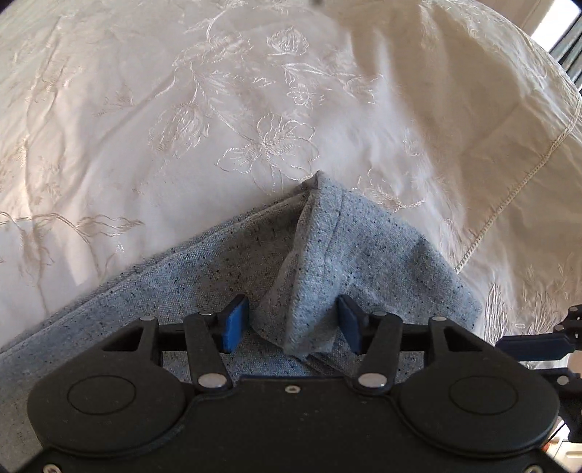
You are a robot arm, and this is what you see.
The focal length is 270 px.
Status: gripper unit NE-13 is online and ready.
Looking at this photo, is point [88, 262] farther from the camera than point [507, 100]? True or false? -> false
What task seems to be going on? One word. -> Folding
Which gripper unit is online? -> The gripper unit online is NE-13.
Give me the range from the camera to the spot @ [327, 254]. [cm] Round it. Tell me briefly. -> Its depth is about 13 cm.
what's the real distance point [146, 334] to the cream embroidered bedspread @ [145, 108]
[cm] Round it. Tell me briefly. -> About 20 cm, straight-line.
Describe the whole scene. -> A black gripper with two blue-tipped fingers is pinching a piece of grey fabric. The fabric lies on a shiny cream cover with embroidered flowers. Part of another black device shows at the right edge.
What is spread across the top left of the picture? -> It is a shiny cream cloth with stitched flower patterns.
